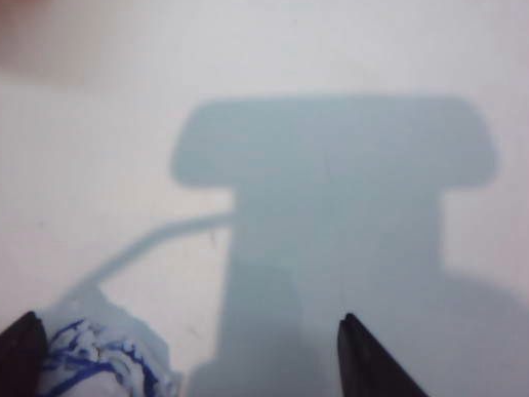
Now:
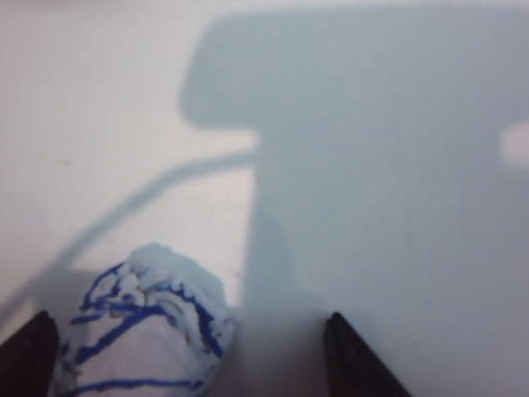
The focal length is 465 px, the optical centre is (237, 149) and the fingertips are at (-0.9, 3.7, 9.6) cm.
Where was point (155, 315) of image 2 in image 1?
[105, 371]
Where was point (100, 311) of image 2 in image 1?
[57, 362]
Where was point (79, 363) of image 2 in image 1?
out of view
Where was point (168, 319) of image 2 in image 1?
[116, 377]
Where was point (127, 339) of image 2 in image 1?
[77, 391]
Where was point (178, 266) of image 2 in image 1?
[132, 328]
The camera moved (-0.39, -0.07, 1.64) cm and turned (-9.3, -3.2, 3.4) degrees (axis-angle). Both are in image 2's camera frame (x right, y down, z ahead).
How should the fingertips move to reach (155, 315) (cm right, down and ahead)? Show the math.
Same point in image 1: (105, 371)
Lens distortion: small
With the camera's turn undone = (105, 371) rotated by (9.3, 3.2, -3.4) degrees = (150, 288)
Disparity in y = 288 - 315 = -27 px
Pixels from centre = 288 - 149 = 139 px
Depth = (focal length * move down - pixels from centre * move ahead) / disparity = (465 * (-0.07) - 139 * 1.64) / (-27) = (-32.55 - 227.96) / (-27) = -260.51 / (-27) = 9.6 cm
Right of the camera = (x - centre x) * depth / focal length = (155 - 237) * 9.6 / 465 = -1.7 cm
Down from the camera = (y - centre y) * depth / focal length = (315 - 149) * 9.6 / 465 = 3.4 cm
From the fingertips = (right, down, depth) - fingertips = (-1.7, 3.4, 9.6) - (-0.9, 3.7, 9.6) = (-0.8, -0.3, 0.0) cm
Would closing now pinch that exact spot? yes
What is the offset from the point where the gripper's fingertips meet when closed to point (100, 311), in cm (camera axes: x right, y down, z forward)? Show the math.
Same point in image 1: (57, 362)
Lens distortion: small
With the camera's turn undone = (57, 362) rotated by (9.3, 3.2, -3.4) degrees = (105, 282)
Disparity in y = 282 - 311 = -29 px
Pixels from centre = 282 - 149 = 133 px
Depth = (focal length * move down - pixels from centre * move ahead) / disparity = (465 * (-0.07) - 133 * 1.64) / (-29) = (-32.55 - 218.12) / (-29) = -250.67 / (-29) = 8.6 cm
Right of the camera = (x - centre x) * depth / focal length = (100 - 237) * 8.6 / 465 = -2.5 cm
Down from the camera = (y - centre y) * depth / focal length = (311 - 149) * 8.6 / 465 = 3.0 cm
From the fingertips = (right, down, depth) - fingertips = (-2.5, 3.0, 8.6) - (-0.9, 3.7, 9.6) = (-1.6, -0.7, -1.0) cm
Would closing now pinch that exact spot? maybe
